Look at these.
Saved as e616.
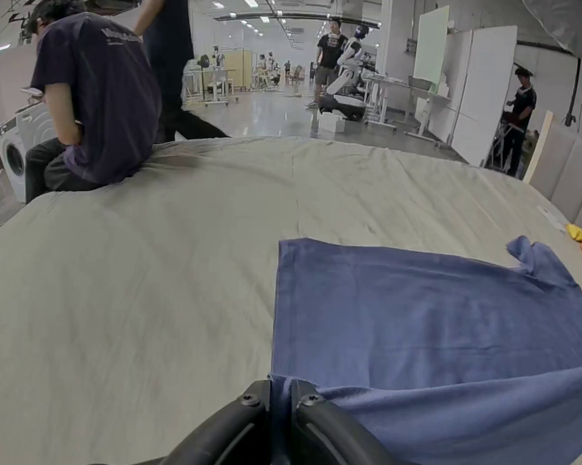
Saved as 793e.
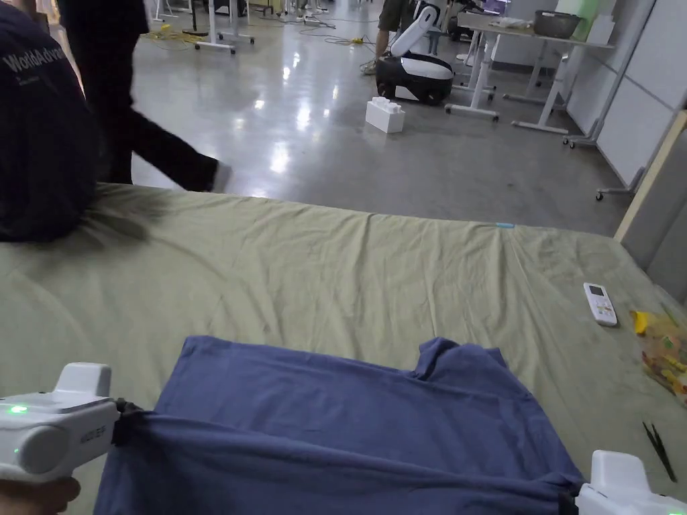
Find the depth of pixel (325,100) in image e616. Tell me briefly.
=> Depth: 345.3 centimetres.
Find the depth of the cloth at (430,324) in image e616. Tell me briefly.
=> 25.7 centimetres from the camera.
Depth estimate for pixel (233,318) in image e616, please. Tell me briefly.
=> Around 25.6 centimetres.
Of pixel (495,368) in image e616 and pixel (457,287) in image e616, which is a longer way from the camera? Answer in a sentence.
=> Pixel (457,287) in image e616 is deeper.
